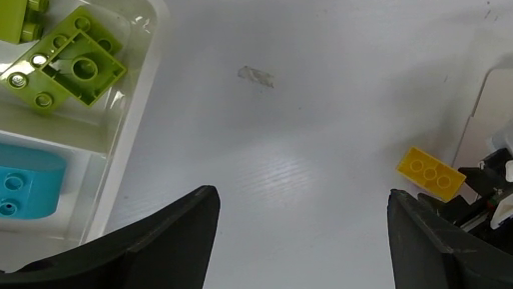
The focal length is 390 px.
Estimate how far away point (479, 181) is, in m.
0.370
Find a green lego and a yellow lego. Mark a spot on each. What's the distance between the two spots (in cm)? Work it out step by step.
Green lego: at (19, 4), depth ≈ 19.6 cm
Yellow lego: at (420, 168), depth ≈ 40.3 cm
Gap across the image ≈ 27.4 cm
Depth gap = 40.3 - 19.6 = 20.7 cm
Straight-line distance = √(gap across the image² + depth gap²) = √(27.4² + 20.7²) = 34.3 cm
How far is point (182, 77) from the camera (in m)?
0.287
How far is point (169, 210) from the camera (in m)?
0.115
